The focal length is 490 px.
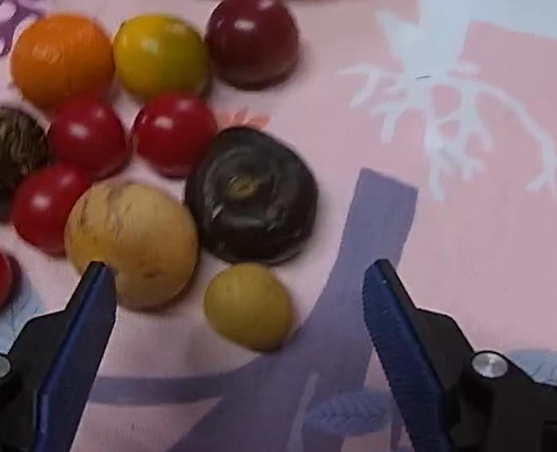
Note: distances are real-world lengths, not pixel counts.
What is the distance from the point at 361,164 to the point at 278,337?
7.6 centimetres

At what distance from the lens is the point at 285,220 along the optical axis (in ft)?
0.509

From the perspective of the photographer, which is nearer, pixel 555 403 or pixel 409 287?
pixel 555 403

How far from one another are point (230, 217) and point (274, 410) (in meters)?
0.064

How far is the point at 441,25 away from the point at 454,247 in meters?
0.122

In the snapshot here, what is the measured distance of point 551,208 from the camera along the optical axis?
0.561 feet

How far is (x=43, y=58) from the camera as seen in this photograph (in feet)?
0.561

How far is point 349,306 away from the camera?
16.2cm

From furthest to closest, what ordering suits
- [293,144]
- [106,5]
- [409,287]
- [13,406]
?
[106,5], [293,144], [409,287], [13,406]

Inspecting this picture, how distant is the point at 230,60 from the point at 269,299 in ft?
0.327

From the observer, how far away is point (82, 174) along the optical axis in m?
0.163

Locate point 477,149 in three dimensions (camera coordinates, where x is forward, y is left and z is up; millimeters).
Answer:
(186, -81, 29)

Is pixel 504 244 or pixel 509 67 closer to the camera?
pixel 504 244

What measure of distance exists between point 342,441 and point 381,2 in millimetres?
206

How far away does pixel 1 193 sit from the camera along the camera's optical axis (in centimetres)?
15.6

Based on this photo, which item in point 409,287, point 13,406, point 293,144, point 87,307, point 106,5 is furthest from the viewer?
point 106,5

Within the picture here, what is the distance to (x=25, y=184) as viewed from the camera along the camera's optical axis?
0.157m

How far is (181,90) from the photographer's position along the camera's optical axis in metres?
0.184

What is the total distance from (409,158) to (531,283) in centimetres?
6.8

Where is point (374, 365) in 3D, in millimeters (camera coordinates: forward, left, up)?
(153, -31, -46)

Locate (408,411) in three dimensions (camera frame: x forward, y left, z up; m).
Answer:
(0.091, -0.026, -0.038)

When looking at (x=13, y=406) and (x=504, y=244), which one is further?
(x=504, y=244)

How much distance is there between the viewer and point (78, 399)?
0.088m
